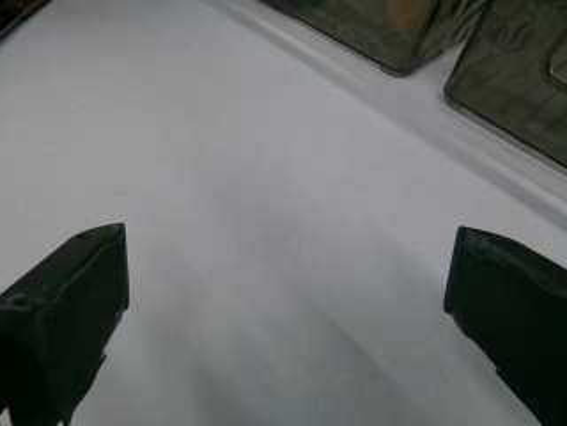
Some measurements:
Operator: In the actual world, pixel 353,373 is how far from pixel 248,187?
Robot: 0.081 m
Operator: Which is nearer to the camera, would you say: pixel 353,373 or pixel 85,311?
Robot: pixel 85,311
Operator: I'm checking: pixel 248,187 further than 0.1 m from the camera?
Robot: yep
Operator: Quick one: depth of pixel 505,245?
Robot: 0.083 m
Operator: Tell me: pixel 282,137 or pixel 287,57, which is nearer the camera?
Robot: pixel 282,137
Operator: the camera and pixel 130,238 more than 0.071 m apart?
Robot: yep
